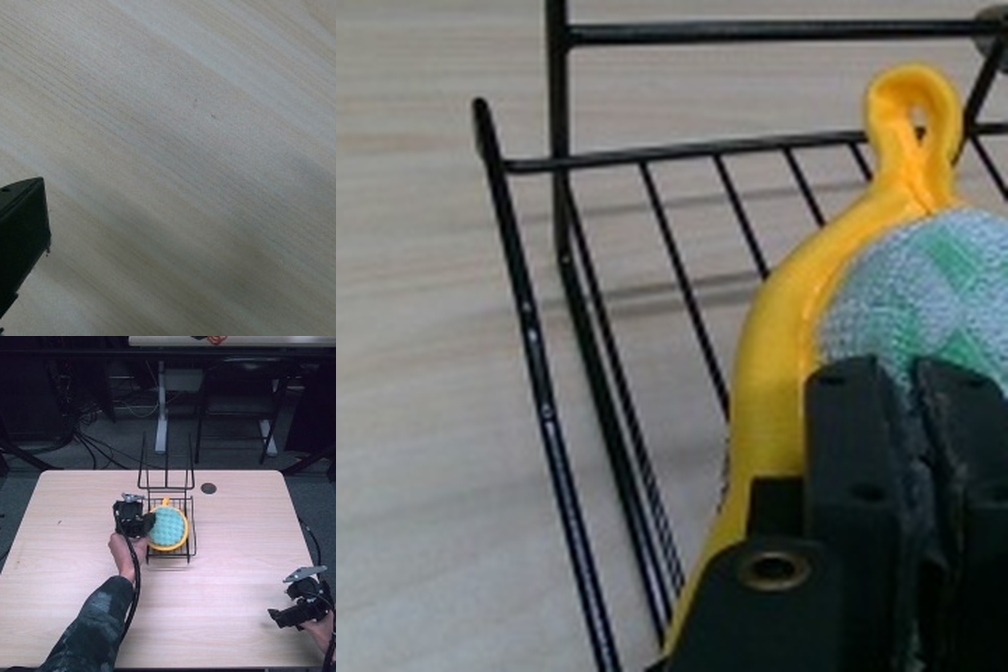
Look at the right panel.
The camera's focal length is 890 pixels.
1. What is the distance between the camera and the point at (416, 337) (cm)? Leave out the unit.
21.8
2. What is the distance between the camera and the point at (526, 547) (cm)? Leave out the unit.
18.9
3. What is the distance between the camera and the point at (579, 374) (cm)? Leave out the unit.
21.6
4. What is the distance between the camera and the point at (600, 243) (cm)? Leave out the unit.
24.0
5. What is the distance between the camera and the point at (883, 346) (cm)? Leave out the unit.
13.0
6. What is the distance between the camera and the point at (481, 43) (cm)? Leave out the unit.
28.3
